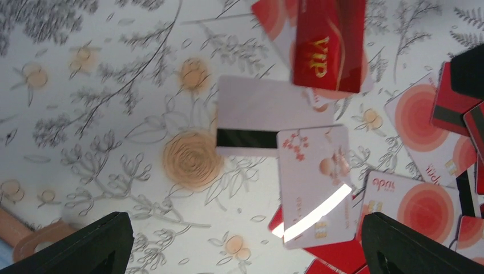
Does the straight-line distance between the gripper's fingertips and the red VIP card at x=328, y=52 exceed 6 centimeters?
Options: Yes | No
Yes
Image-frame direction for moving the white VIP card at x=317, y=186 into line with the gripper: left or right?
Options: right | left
left
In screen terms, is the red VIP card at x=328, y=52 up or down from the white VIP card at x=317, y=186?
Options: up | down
up
